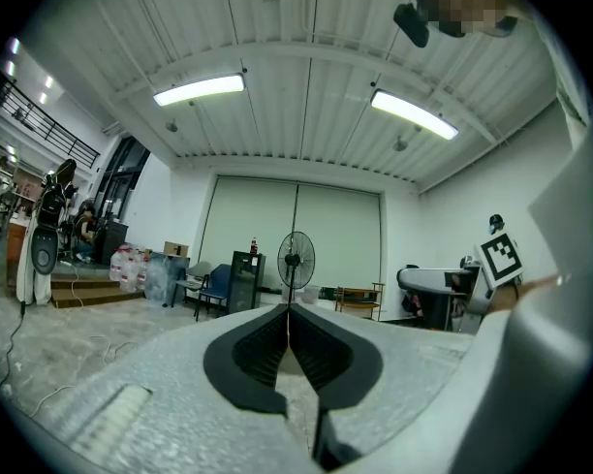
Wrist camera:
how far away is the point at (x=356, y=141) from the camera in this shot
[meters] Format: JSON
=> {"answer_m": 1.978}
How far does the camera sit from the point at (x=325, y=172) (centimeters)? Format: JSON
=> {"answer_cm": 261.9}
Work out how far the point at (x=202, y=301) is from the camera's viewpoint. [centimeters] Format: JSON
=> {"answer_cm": 216.0}
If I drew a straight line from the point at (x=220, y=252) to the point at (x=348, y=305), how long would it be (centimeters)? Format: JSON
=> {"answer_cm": 237.2}
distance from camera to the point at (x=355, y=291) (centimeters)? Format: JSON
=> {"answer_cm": 217.3}
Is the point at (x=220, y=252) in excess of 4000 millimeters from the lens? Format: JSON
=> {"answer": false}
